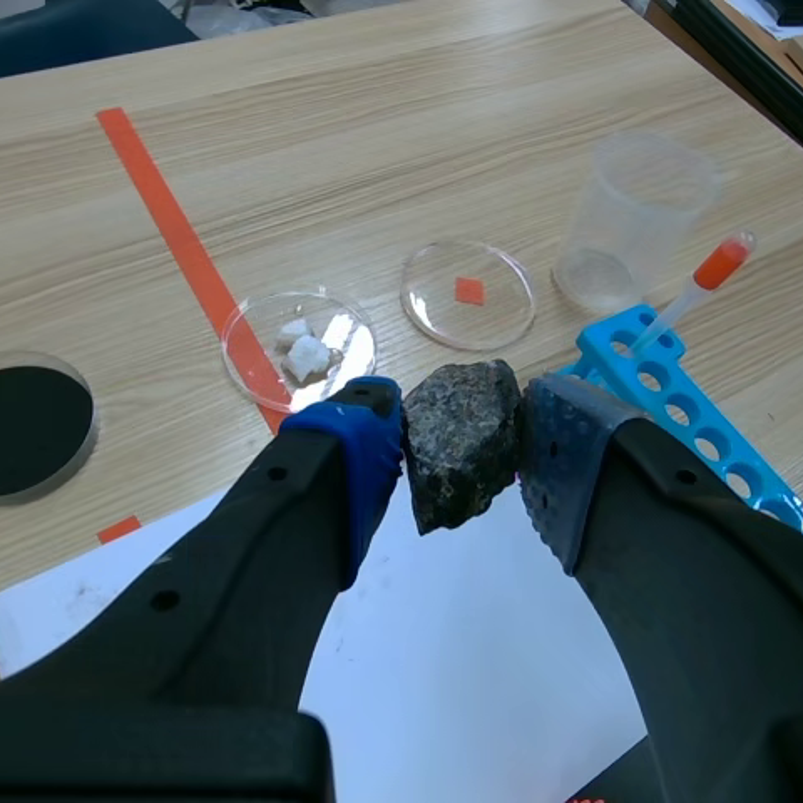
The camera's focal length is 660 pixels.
Q1. If you swept your gaze across the photo from one side edge to the other, which edge, left or right, should you start from to reach the blue tube rack at [618, 368] as early as possible?
A1. Right

Q2. Turning the camera which way, right or left, would succeed in moving the blue tube rack at [618, 368] toward the centre of the frame?
A2. Right

